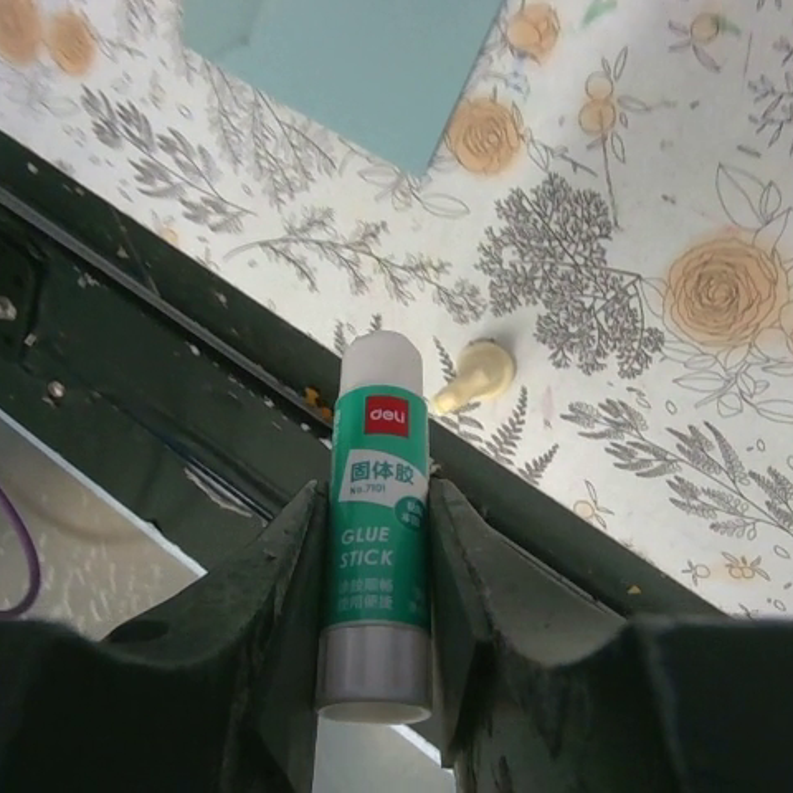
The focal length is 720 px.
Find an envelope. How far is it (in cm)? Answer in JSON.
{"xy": [362, 61], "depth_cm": 28.4}
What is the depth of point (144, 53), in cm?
32.8
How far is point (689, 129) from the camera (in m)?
0.24
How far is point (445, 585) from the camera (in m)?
0.10
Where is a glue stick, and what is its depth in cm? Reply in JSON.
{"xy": [372, 664], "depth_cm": 11.0}
